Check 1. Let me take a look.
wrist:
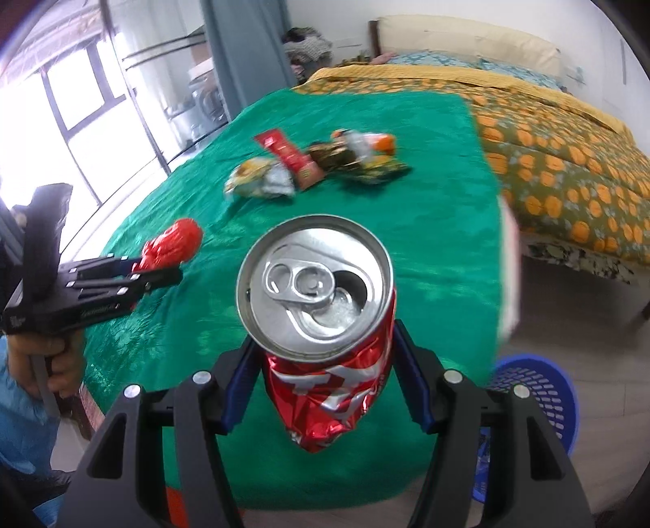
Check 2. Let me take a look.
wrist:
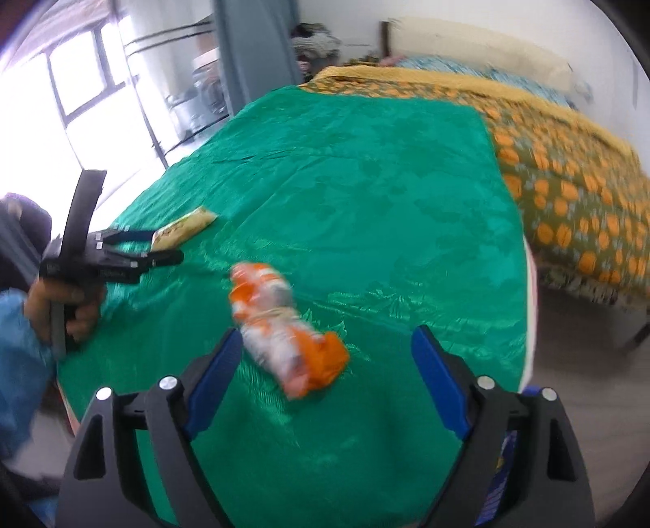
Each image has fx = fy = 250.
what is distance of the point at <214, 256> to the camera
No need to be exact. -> about 247mm
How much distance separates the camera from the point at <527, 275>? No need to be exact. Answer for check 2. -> about 172mm
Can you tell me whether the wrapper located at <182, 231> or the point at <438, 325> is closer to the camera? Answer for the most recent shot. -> the point at <438, 325>
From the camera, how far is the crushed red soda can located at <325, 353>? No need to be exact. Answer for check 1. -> about 77mm
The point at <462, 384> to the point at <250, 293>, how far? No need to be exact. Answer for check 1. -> about 80mm
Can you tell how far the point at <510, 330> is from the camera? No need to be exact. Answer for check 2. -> about 144mm
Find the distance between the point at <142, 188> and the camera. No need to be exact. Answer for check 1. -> about 2216mm
